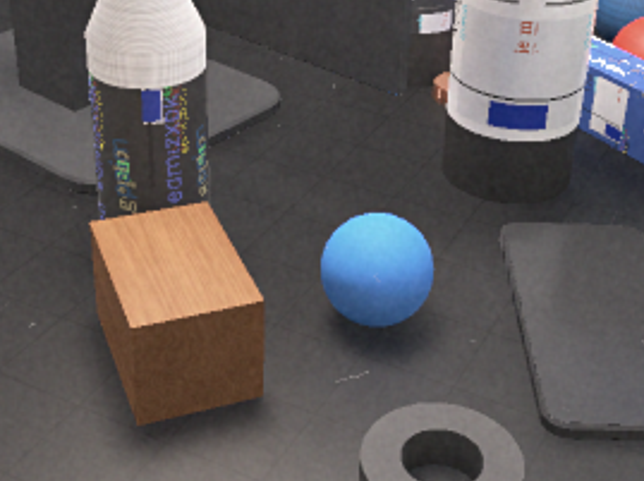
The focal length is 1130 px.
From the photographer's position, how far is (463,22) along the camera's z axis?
1.974ft

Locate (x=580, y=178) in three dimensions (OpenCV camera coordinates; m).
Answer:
(0.153, -0.037, 0.663)

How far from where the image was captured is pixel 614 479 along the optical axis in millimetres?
459

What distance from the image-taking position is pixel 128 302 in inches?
18.25

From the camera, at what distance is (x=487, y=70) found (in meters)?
0.60

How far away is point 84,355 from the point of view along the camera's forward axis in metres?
0.52

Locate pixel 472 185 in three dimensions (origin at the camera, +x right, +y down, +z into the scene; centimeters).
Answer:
(8.6, -3.1, 63.9)

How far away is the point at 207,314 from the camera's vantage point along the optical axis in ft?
1.51

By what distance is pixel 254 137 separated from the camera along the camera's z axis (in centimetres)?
69.4

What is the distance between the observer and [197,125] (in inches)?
21.24

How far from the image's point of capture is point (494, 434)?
0.45 meters
